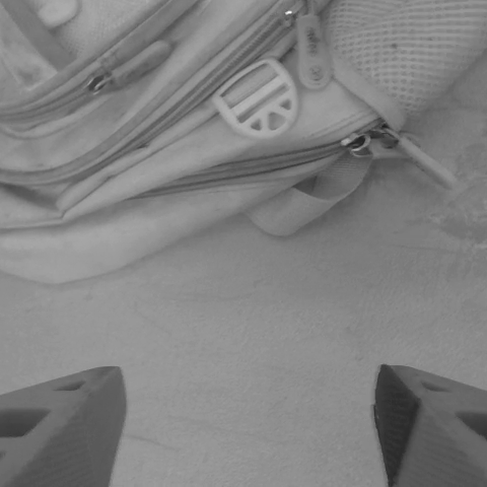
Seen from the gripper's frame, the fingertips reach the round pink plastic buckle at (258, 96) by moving zero inches right, two inches up and four inches forward.
